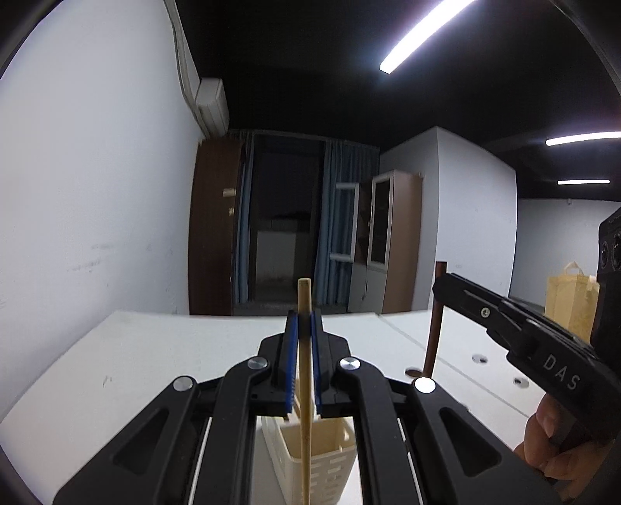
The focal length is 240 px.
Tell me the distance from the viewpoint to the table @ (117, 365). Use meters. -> ~0.43 m
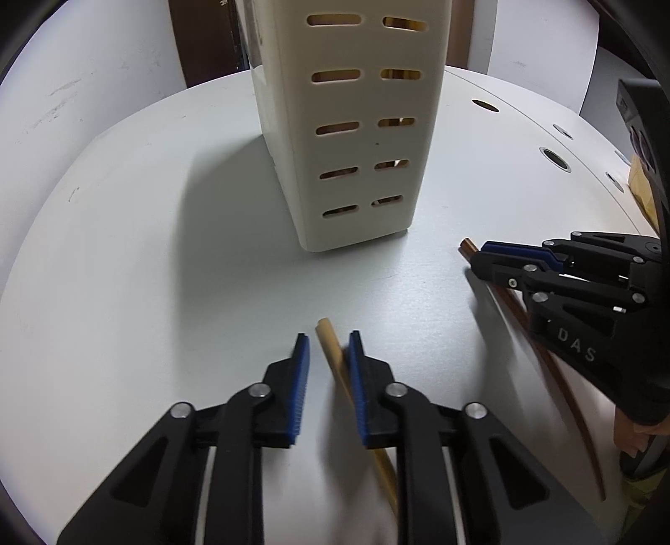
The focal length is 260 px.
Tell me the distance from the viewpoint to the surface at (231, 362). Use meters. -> ~0.12 m
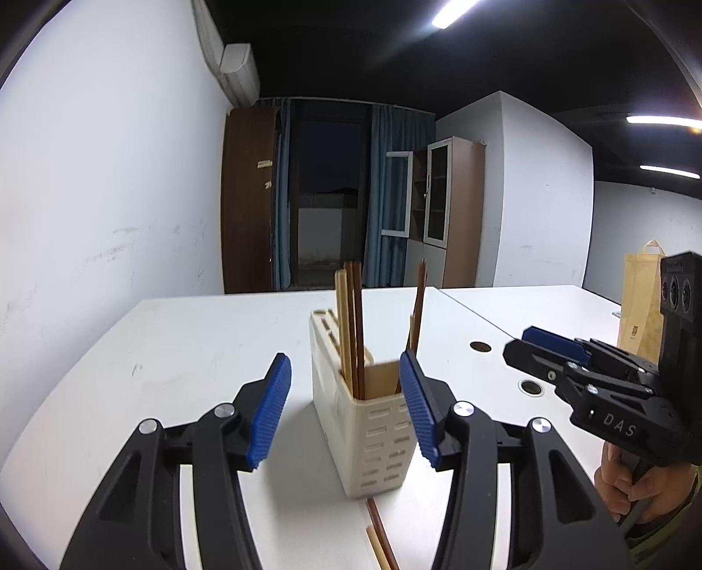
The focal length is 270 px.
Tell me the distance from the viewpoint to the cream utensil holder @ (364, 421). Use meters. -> ~0.21 m
